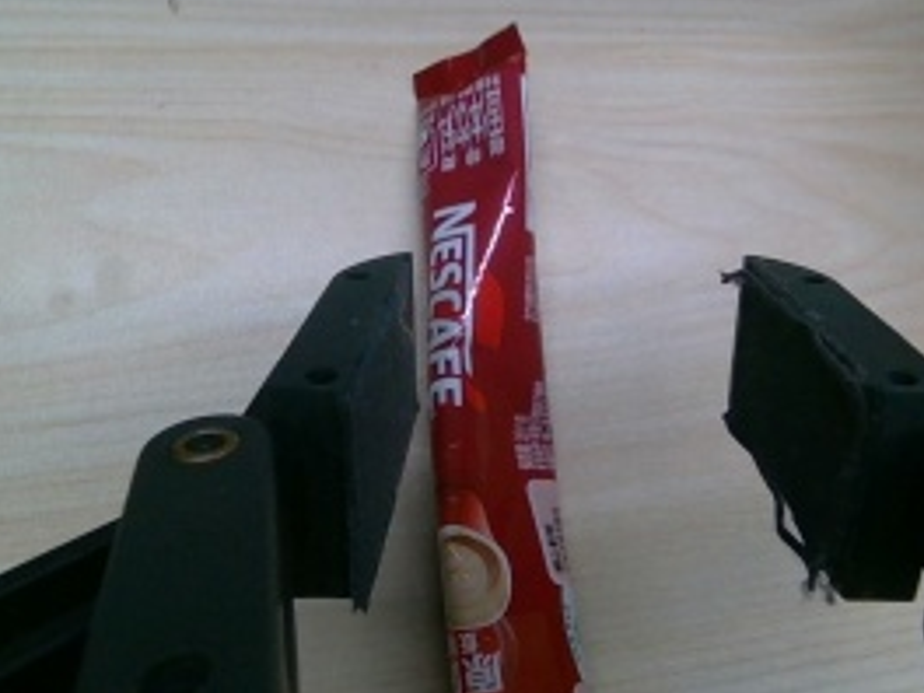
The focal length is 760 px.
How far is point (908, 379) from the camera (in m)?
0.073
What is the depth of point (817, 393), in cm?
7.9
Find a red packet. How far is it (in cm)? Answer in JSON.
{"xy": [502, 547], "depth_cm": 11.0}
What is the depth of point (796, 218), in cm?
16.3
